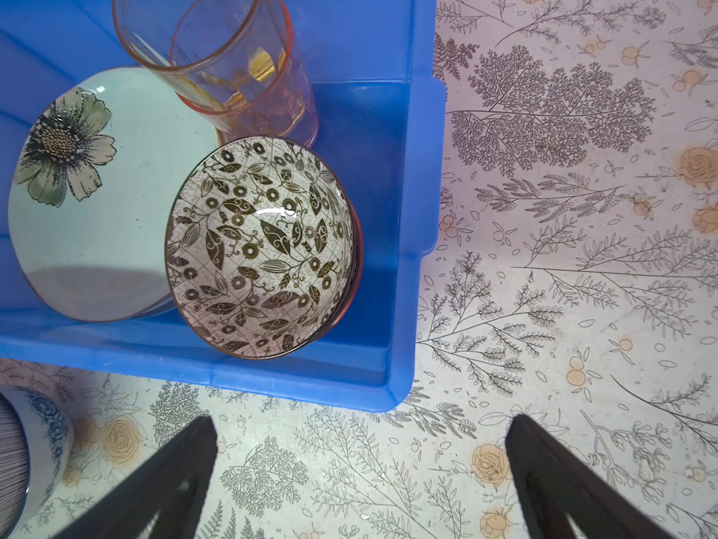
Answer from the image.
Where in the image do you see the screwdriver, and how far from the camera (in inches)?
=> No screwdriver in this image.
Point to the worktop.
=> <589, 327>
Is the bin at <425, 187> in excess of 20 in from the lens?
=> No.
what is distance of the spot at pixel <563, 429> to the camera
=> 8.9 in.
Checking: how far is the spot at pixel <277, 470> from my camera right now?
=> 10.1 in.
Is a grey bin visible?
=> No.
